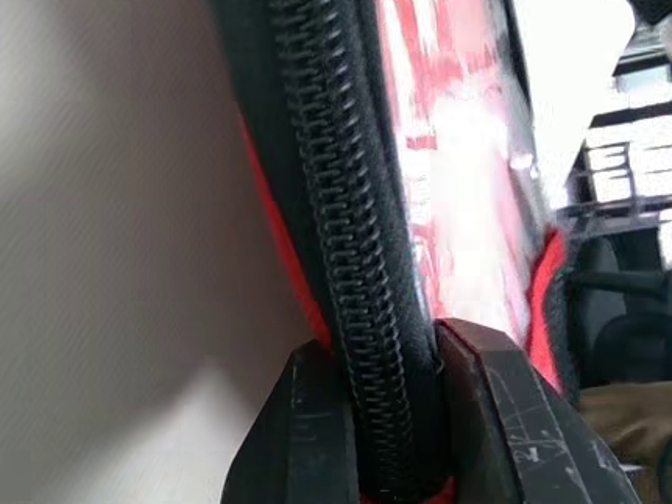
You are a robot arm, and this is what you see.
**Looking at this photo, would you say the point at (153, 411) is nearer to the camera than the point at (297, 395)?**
No.

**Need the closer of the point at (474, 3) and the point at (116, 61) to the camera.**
The nearer to the camera, of the point at (474, 3) and the point at (116, 61), is the point at (116, 61).

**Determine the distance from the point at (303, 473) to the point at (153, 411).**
The real-world distance between the point at (303, 473) and the point at (153, 411) is approximately 41 millimeters.

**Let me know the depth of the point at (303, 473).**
Seen from the camera, the point at (303, 473) lies at a depth of 63 millimeters.

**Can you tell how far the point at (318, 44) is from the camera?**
Relative to the camera, the point at (318, 44) sits at a depth of 62 millimeters.

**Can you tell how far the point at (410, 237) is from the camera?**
The range from the camera to the point at (410, 237) is 73 millimeters.

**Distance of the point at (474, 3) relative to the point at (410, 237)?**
Straight-line distance, the point at (410, 237) to the point at (474, 3): 135 millimeters.

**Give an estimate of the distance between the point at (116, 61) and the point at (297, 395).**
The distance from the point at (116, 61) to the point at (297, 395) is 54 millimeters.

